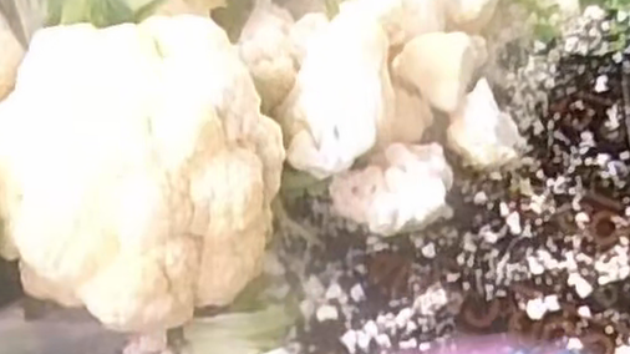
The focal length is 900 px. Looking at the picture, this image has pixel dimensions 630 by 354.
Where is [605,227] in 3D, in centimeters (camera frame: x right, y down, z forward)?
(20.1, 3.5, 61.4)

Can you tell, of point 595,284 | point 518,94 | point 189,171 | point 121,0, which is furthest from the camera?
point 518,94

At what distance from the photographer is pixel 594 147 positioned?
2.183ft

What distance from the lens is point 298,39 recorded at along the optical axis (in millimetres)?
685

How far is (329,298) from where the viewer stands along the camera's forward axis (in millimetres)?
579

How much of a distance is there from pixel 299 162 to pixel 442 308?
0.432 ft

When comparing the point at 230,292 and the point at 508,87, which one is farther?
the point at 508,87

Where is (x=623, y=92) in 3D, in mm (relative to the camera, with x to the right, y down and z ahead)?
(246, -67, 704)

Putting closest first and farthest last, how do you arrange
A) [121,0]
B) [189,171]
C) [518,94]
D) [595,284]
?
[189,171] < [595,284] < [121,0] < [518,94]

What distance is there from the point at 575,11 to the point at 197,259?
1.407ft

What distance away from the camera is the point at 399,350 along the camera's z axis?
21.81 inches

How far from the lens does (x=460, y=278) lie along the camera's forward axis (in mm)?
588

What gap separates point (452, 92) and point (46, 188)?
288mm

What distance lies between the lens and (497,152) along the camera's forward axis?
2.046 ft

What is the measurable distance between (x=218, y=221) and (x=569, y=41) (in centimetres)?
38.6

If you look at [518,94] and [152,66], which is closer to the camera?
[152,66]

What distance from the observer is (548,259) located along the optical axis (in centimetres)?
59.5

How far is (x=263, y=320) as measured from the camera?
0.56 metres

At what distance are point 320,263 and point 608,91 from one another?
28.4 centimetres

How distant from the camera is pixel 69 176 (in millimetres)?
507

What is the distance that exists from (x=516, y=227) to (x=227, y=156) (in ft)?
0.71

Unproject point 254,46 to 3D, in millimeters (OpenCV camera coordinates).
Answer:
(-44, -95, 658)

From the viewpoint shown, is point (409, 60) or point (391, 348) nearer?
point (391, 348)
